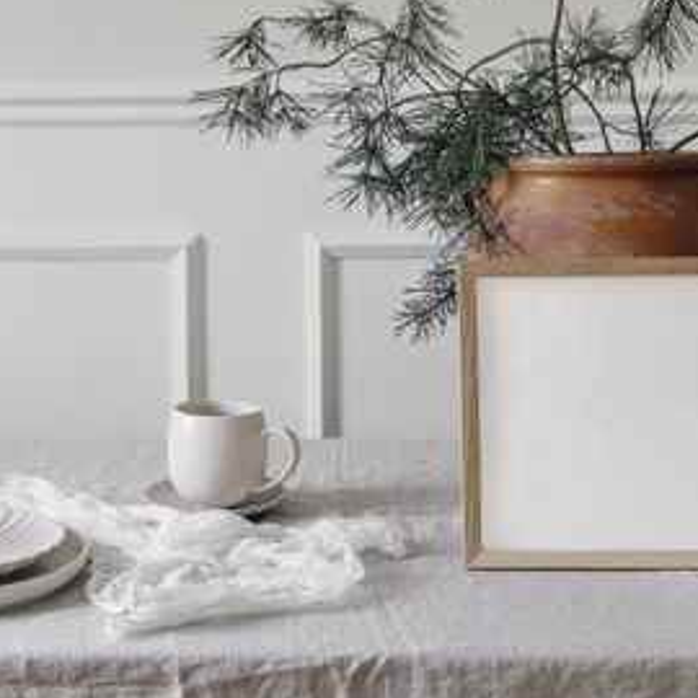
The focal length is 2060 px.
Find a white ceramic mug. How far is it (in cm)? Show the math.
Position in the image: (223, 451)
Edge pixels: (169, 445), (301, 458)
Span in the image = sqrt((301 - 169)**2 + (458 - 445)**2) = 133 px
Actual span ~ 12.3 cm
Depth = focal length * actual span / span in the image = 2060 * 12.3 / 133 = 190.5 cm
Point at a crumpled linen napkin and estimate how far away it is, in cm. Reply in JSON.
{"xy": [117, 539], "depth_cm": 183.6}
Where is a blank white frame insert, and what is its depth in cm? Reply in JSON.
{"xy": [616, 414], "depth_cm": 179.1}
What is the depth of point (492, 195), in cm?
188.0
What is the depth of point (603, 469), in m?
1.78
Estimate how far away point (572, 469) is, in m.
1.78
